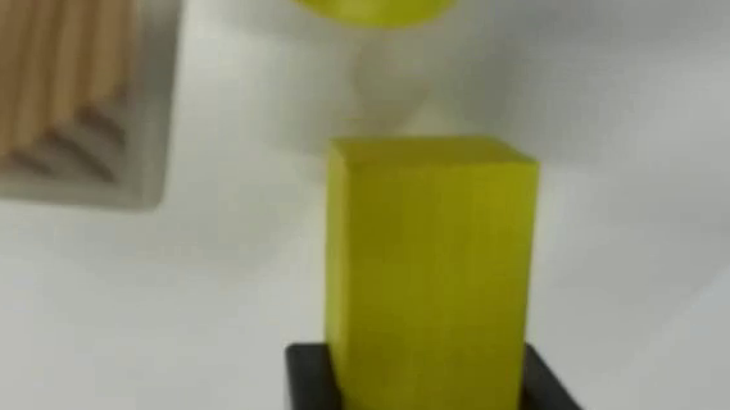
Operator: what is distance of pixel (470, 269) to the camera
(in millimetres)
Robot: 141 mm.
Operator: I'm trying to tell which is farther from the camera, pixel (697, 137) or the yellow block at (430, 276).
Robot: Pixel (697, 137).
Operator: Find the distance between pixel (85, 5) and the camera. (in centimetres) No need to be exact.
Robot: 9 cm.
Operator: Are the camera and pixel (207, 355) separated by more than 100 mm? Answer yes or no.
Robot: Yes.
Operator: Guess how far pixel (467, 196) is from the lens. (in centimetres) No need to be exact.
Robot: 14 cm.
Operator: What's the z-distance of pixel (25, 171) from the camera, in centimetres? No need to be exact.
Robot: 9 cm.
